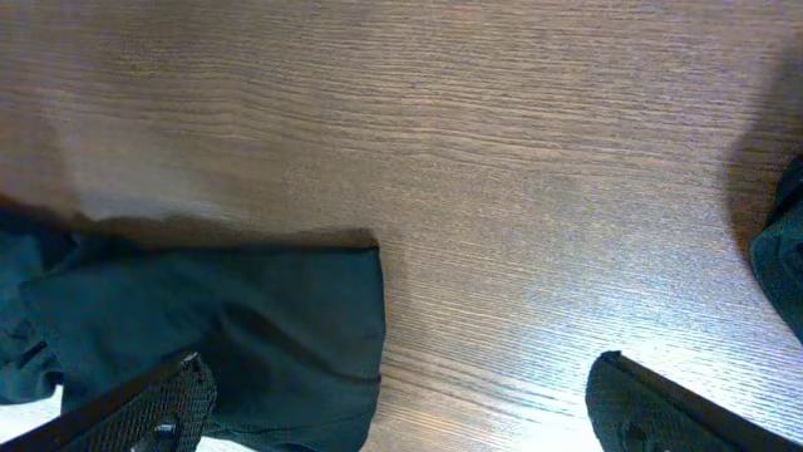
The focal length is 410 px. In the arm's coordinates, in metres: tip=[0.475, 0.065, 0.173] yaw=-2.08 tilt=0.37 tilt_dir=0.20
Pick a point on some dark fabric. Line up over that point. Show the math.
Dark fabric: at (274, 308)
Spot straight below the gripper: (467, 239)
Gap right in the picture ≈ -0.131 m
Gap up in the picture ≈ -0.053 m
Picture right, in the arm's axes = (cos(yaw), sin(yaw)) = (cos(-2.08), sin(-2.08)) = (-0.487, -0.873)
Picture up, in the arm's axes = (-sin(yaw), cos(yaw)) = (0.873, -0.487)
Move = gap right × picture right + gap up × picture up = -0.131 × (-0.487, -0.873) + (-0.053) × (0.873, -0.487) = (0.018, 0.140) m
New position = tip + move = (0.475, 0.065) + (0.018, 0.140) = (0.493, 0.205) m
Length of the move = √(0.018² + 0.140²) = 0.141 m
Lined up to begin with (within 0.02 m)? 0.141 ≥ 0.02, so no
